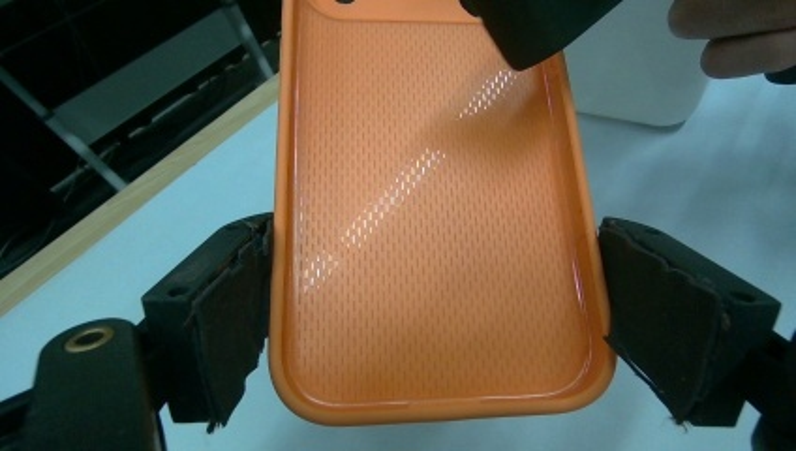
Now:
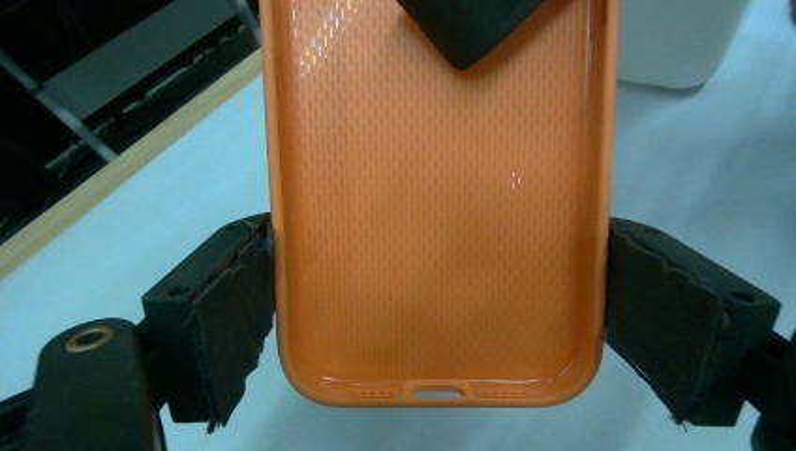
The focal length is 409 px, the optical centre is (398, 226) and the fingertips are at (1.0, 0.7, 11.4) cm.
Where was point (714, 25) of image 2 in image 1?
[688, 72]
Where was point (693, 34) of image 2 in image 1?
[669, 79]
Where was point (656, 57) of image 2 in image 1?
[637, 97]
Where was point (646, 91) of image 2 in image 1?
[629, 127]
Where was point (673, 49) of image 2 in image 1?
[652, 91]
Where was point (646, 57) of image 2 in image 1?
[628, 97]
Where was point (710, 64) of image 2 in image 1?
[687, 106]
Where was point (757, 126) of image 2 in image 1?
[733, 163]
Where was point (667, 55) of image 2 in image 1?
[647, 96]
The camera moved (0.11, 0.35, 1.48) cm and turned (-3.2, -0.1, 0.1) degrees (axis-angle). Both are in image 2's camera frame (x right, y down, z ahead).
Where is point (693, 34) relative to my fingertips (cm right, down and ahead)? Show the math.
In image 1: (669, 79)
Lens distortion: small
Corrected for the turn = (669, 79) rotated by (3.2, 0.1, -0.1) degrees = (676, 52)
Shift in y = 52 - 34 = 18 px
Pixels from centre = 52 - 226 = -174 px
Depth = (focal length * move down - pixels from centre * move ahead) / shift = (409 * 0.35 - (-174) * 1.48) / 18 = (143.15 - (-257.52)) / 18 = 400.67 / 18 = 22.3 cm
Right of the camera: about 16.3 cm
Down from the camera: about -10.6 cm
Offset = (right, down, depth) - fingertips = (16.3, -10.6, 22.3) - (1.0, 0.7, 11.4) = (15.3, -11.3, 10.9) cm
Would closing now pinch that exact spot? no
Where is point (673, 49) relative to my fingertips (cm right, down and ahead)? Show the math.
In image 1: (652, 91)
Lens distortion: small
Corrected for the turn = (652, 91) rotated by (3.2, 0.1, -0.1) degrees = (658, 65)
Shift in y = 65 - 49 = 16 px
Pixels from centre = 65 - 226 = -161 px
Depth = (focal length * move down - pixels from centre * move ahead) / shift = (409 * 0.35 - (-161) * 1.48) / 16 = (143.15 - (-238.28)) / 16 = 381.43 / 16 = 23.8 cm
Right of the camera: about 16.2 cm
Down from the camera: about -10.4 cm
Offset = (right, down, depth) - fingertips = (16.2, -10.4, 23.8) - (1.0, 0.7, 11.4) = (15.2, -11.1, 12.4) cm
Would closing now pinch that exact spot? no
